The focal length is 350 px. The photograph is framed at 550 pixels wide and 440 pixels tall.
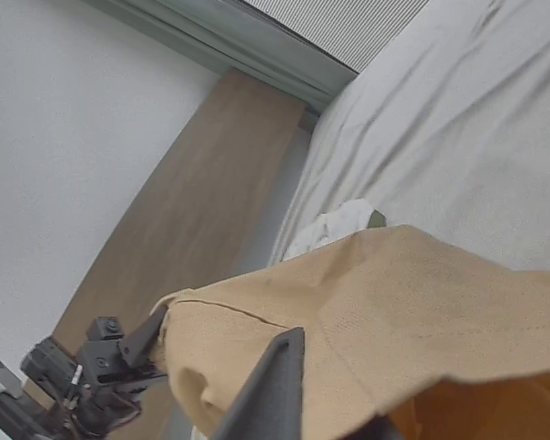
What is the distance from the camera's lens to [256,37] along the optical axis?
4.113 ft

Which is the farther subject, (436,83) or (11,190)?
(11,190)

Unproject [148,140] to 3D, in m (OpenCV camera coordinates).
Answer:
(-0.482, -0.289, 1.261)

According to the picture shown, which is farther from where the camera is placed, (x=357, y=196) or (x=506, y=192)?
(x=357, y=196)

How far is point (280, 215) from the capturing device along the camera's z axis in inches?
51.44

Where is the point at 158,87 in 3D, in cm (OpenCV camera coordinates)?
(-50.0, -53.8, 135.8)

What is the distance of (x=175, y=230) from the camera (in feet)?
3.706

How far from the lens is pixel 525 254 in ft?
0.984

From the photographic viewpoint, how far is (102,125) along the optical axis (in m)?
1.214

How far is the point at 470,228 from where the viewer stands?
0.394m

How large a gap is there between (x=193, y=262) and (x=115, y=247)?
0.813ft

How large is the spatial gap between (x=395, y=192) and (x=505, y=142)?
0.245 m

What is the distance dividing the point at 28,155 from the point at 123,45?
648 millimetres

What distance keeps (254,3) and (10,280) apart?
137.2 cm

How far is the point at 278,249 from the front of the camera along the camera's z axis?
1106mm

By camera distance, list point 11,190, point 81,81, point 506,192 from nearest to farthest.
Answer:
point 506,192
point 11,190
point 81,81

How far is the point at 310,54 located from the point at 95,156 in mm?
913

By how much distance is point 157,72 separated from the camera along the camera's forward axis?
138.2cm

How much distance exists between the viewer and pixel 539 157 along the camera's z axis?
0.318 metres

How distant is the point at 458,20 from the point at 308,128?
0.940 m

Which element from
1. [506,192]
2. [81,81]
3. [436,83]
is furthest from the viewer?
[81,81]

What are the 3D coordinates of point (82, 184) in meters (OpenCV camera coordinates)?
(-0.665, -0.104, 1.121)

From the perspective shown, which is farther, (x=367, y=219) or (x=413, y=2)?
(x=413, y=2)
